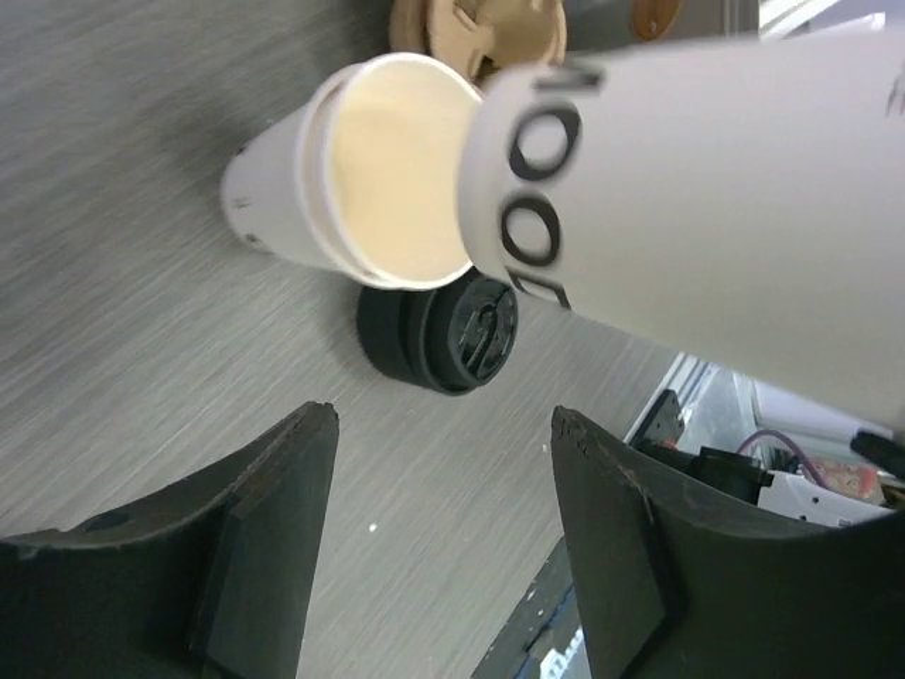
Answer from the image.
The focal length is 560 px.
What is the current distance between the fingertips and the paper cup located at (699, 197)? It measures 8.1cm.
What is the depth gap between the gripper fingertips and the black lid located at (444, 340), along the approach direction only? 12.0cm along the approach axis.
